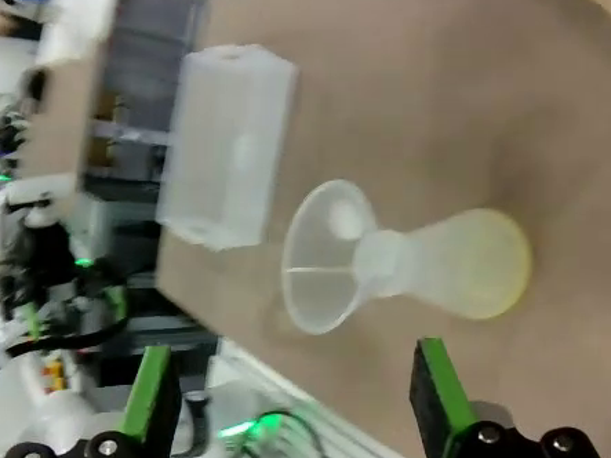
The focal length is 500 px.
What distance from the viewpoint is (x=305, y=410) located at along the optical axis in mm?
846

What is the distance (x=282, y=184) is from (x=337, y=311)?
0.400 m

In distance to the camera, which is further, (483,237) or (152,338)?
(152,338)

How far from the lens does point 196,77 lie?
31.05 inches

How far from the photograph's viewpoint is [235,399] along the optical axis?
2.966 ft

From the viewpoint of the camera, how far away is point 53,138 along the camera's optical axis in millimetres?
1829

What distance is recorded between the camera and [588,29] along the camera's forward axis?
38.8cm

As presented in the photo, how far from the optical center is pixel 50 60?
6.821ft

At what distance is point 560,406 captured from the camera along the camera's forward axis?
395mm

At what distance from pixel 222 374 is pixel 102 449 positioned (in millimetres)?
968

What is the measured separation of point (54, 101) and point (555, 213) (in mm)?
2033

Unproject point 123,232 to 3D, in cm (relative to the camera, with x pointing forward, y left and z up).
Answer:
(206.1, 78.3, -1.5)

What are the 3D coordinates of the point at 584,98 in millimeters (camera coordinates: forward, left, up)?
(395, -254, 117)

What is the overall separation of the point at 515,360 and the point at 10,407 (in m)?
4.216

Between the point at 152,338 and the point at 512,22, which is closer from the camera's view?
the point at 512,22

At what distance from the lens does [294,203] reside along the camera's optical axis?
0.682m

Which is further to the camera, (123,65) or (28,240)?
(123,65)

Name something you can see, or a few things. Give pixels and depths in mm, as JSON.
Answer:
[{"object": "flask", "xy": [443, 262], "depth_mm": 373}]
